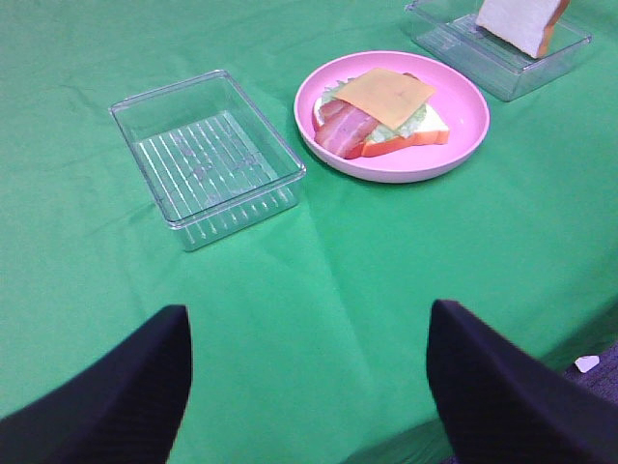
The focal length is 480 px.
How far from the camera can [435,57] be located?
2.098 ft

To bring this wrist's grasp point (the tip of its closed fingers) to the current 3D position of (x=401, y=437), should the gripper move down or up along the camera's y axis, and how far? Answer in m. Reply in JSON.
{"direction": "down", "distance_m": 0.129}

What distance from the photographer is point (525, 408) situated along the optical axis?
0.073m

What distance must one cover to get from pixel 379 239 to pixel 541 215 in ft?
0.528

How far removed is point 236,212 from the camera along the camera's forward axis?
43.1cm

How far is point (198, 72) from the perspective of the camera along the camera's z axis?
0.621 metres

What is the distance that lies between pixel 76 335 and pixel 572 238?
0.440 m

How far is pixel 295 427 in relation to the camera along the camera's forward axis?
339 millimetres

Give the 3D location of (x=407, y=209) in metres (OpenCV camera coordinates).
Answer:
(0.099, -0.002, 0.467)

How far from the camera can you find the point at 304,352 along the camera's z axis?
0.374 metres

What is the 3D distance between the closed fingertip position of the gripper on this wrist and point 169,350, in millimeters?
35

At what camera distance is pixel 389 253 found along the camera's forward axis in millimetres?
433

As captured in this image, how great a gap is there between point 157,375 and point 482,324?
69 mm

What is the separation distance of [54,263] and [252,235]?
0.177 m

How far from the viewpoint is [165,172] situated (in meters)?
0.502

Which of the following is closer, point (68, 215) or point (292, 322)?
point (292, 322)

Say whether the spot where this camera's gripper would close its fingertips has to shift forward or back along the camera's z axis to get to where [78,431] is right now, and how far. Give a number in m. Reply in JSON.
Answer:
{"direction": "back", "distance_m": 0.054}

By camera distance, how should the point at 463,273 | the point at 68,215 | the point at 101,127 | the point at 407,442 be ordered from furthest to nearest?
the point at 101,127 > the point at 68,215 > the point at 463,273 > the point at 407,442

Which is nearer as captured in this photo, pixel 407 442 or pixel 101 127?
pixel 407 442

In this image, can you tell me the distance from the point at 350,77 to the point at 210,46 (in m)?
0.211

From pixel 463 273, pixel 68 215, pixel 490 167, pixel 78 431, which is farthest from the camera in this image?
pixel 490 167

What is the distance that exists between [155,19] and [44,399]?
72.8cm

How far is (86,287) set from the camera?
0.414 metres

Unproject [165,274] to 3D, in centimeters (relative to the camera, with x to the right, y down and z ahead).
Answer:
(-12.5, 5.6, 42.1)

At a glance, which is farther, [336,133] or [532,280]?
[336,133]

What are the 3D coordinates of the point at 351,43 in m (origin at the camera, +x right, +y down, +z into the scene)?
(0.062, -0.231, 0.662)

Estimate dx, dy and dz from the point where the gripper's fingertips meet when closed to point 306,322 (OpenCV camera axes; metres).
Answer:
(0.000, 0.060, 0.269)
